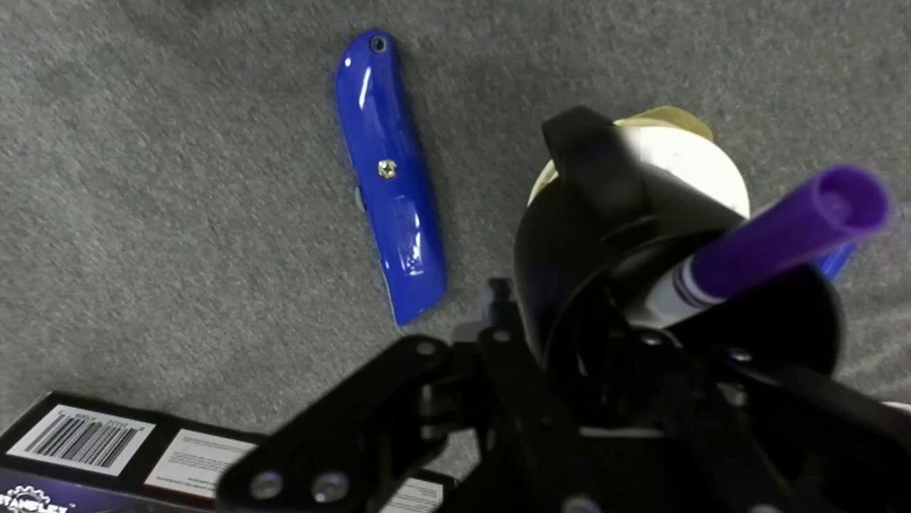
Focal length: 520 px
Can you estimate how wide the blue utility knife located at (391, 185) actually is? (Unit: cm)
It's about 3.4 centimetres across.
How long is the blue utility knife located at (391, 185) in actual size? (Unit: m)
0.137 metres, roughly.
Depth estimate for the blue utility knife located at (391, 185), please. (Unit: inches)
Estimated at 9.9 inches.
